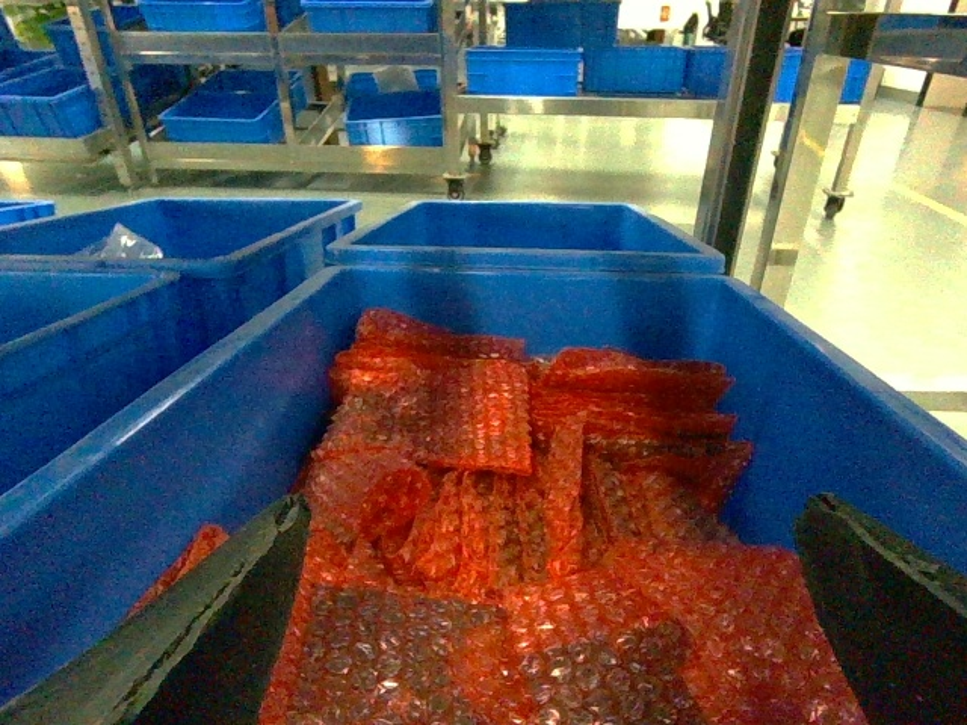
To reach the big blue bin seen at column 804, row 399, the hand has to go right.
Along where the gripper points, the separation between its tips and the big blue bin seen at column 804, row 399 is 8.9 inches.
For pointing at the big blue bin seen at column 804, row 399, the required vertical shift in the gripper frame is down.
